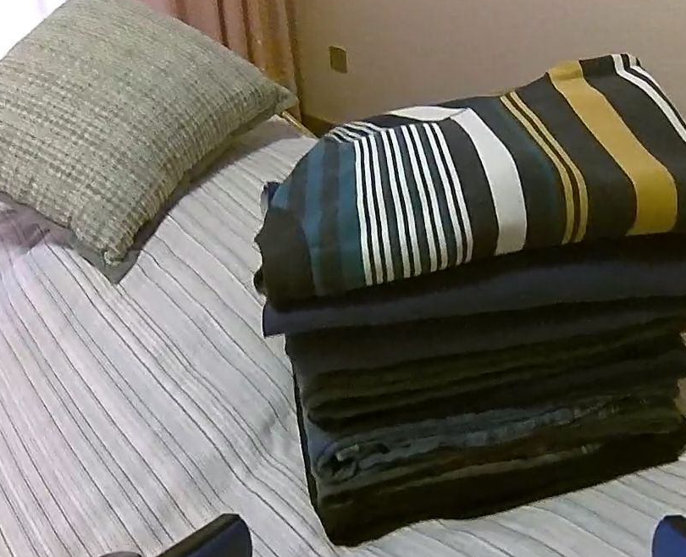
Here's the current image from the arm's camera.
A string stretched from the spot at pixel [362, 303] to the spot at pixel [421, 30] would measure 147 centimeters.
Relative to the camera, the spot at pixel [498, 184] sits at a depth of 37 centimeters.
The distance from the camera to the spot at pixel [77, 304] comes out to 71 centimeters.
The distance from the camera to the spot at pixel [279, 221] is 41 centimeters.
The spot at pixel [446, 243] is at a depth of 37 centimeters.
